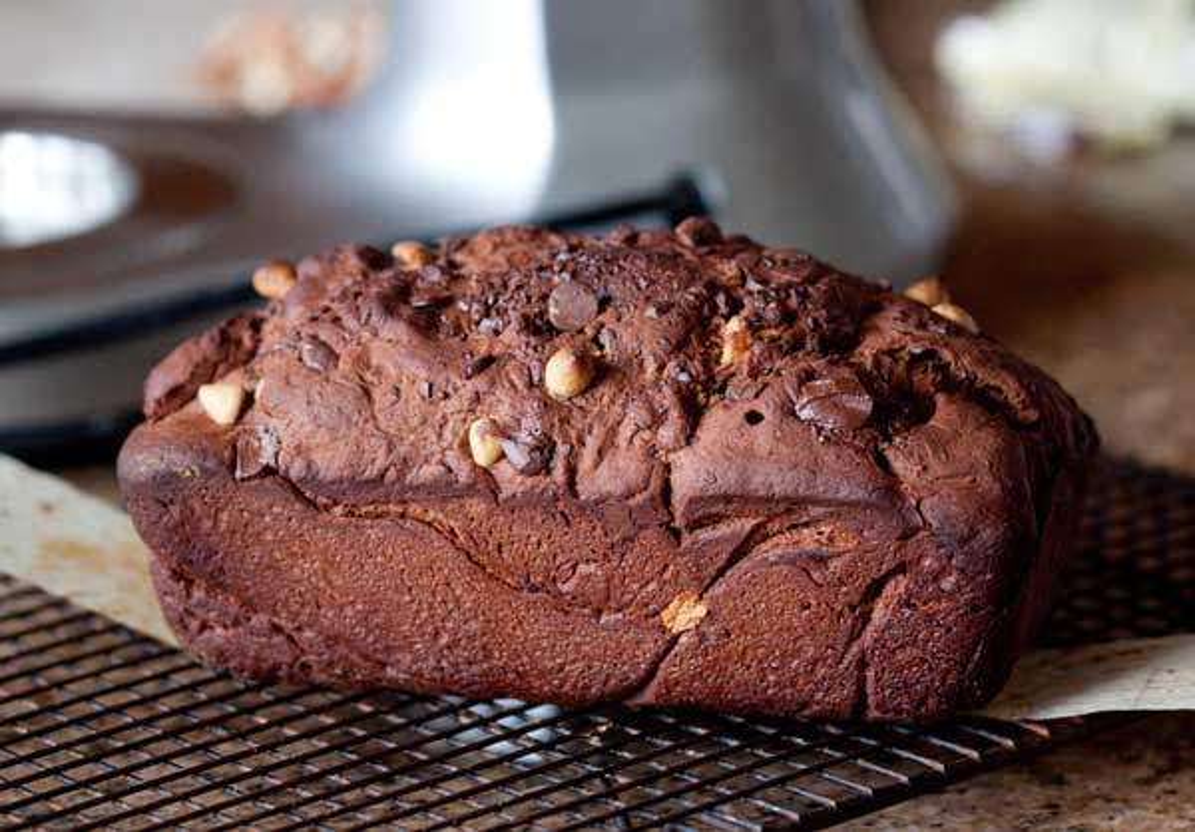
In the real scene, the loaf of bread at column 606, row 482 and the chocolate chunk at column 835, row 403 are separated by 5 cm, point to point.
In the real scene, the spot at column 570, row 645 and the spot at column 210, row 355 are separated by 10 cm, point to point.
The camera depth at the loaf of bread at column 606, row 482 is 58 cm.
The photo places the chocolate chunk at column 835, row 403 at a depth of 58 cm.
